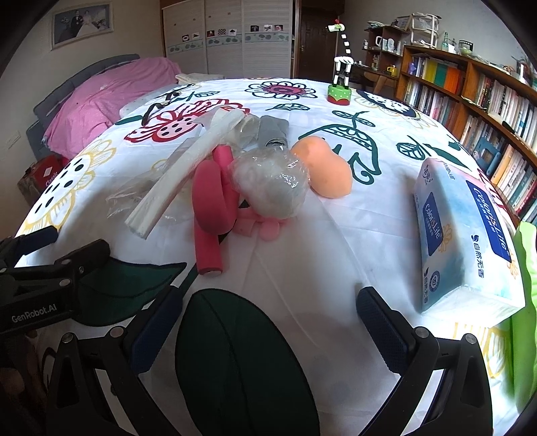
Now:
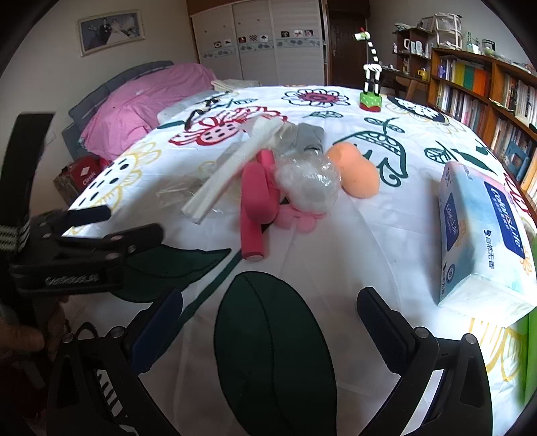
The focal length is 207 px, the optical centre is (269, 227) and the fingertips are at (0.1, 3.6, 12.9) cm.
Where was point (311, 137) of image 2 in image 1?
[275, 130]
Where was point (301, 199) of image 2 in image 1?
[264, 202]
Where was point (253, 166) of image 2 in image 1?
[207, 165]
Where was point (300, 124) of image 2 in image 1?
[263, 117]
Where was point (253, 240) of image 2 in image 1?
[209, 252]
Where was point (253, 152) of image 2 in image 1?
[209, 148]
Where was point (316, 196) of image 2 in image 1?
[281, 198]
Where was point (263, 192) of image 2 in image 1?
[217, 195]
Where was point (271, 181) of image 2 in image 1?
[228, 181]
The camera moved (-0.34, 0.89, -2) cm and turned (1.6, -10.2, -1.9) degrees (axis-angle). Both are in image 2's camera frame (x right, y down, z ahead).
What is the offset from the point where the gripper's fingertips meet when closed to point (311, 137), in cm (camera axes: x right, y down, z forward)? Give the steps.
Match in image 1: (275, 130)
Lens distortion: small
Without the rotation = (275, 130) rotated by (-1.6, 10.2, 1.9) degrees = (315, 136)
Shift in x = 315 - 311 = 4 px, too small to triangulate
Depth by eye ≈ 20.7 cm
Right of the camera ≈ 4.6 cm
Down from the camera ≈ -9.9 cm
From the fingertips = (right, down, depth) - fingertips = (4.6, -9.9, 20.7) - (0.1, 3.6, 12.9) = (4.5, -13.5, 7.8) cm
Between the fingers? no
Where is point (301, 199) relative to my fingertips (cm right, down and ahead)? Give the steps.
Match in image 1: (264, 202)
Lens distortion: small
Without the rotation = (264, 202) rotated by (-1.6, 10.2, 1.9) degrees = (302, 208)
Shift in y = 208 - 199 = 9 px, too small to triangulate
Depth by eye ≈ 13.8 cm
Right of the camera = (x - centre x) × depth / focal length = (301 - 269) × 13.8 / 207 = 2.1 cm
Down from the camera = (y - centre y) × depth / focal length = (199 - 227) × 13.8 / 207 = -1.9 cm
From the fingertips = (right, down, depth) - fingertips = (2.1, -1.9, 13.8) - (0.1, 3.6, 12.9) = (2.0, -5.5, 0.9) cm
Between the fingers? no
